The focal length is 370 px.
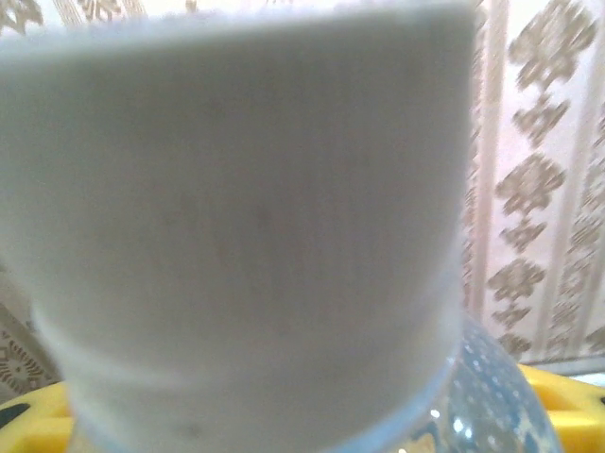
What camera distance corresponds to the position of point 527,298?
0.470 metres

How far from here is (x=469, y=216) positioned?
0.399 meters

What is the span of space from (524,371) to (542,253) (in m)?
0.425

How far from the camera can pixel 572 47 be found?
0.305m

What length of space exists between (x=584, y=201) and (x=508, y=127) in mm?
134

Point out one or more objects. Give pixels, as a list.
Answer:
- pale cap (237, 218)

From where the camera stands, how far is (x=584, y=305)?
476mm

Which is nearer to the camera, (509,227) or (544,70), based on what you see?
(544,70)

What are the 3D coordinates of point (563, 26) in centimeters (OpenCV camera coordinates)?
(21.0, -16.3, 29.6)

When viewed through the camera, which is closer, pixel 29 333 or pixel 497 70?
pixel 497 70

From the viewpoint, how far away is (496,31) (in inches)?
11.73

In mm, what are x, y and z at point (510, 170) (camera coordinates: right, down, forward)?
(207, -57, 369)

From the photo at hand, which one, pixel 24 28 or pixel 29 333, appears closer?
pixel 24 28

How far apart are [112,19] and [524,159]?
391 mm

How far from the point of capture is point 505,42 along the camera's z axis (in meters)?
0.303

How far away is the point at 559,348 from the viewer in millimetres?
524

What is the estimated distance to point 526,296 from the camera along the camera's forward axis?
0.468 metres

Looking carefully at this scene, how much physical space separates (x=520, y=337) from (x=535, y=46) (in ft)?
1.264
